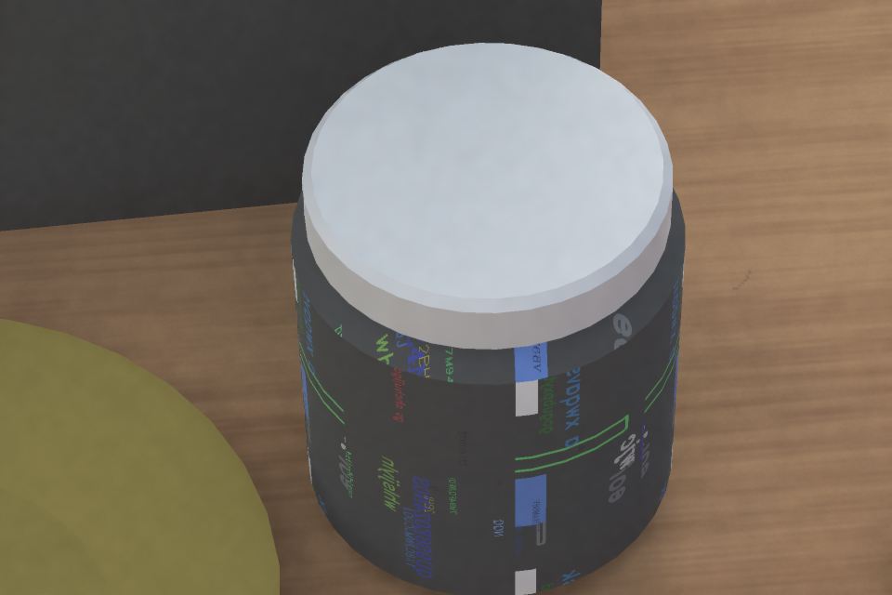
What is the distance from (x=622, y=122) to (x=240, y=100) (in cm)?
12.6

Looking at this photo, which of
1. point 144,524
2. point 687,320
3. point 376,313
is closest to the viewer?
point 376,313

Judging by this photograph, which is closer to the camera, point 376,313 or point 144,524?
point 376,313

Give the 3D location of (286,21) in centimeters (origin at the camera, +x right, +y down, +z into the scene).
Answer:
(-3.7, -6.3, 71.2)

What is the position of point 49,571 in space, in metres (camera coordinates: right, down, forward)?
(-0.087, 0.060, 0.681)

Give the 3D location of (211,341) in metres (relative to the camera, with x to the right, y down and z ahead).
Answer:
(-0.055, 0.010, 0.729)

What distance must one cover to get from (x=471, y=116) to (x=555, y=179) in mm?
25

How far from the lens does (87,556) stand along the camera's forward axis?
68.3cm

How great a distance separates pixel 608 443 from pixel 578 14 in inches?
4.84

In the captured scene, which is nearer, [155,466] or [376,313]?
[376,313]

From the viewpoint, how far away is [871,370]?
2.362 ft

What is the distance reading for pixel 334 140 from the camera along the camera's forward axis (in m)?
0.635

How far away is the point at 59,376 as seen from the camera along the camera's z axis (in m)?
0.703

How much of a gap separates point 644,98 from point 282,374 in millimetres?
125

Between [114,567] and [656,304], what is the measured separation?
13.8 cm

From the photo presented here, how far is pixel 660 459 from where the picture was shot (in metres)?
0.673

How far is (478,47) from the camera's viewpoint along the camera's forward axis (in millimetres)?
652

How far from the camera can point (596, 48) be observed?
73.0 centimetres

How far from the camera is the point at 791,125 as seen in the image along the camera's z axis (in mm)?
773

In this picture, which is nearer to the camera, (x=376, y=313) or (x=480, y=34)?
(x=376, y=313)

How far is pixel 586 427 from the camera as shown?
0.636m

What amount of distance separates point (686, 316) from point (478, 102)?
4.44 inches

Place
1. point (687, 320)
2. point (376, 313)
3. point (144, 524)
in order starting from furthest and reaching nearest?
point (687, 320)
point (144, 524)
point (376, 313)
